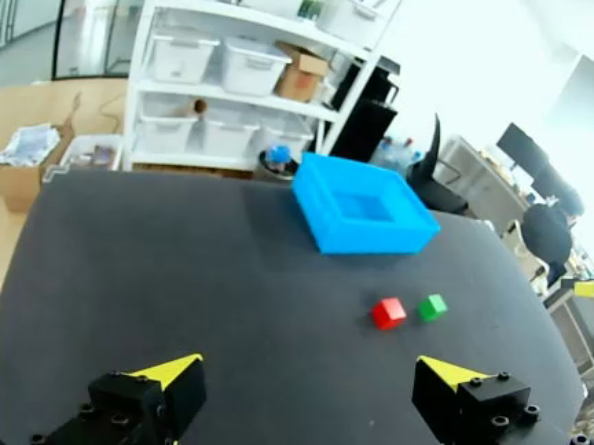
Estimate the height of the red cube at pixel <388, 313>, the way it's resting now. 2.9 centimeters
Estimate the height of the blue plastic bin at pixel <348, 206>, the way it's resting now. 7.0 centimeters
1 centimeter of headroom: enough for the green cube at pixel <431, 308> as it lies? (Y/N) N
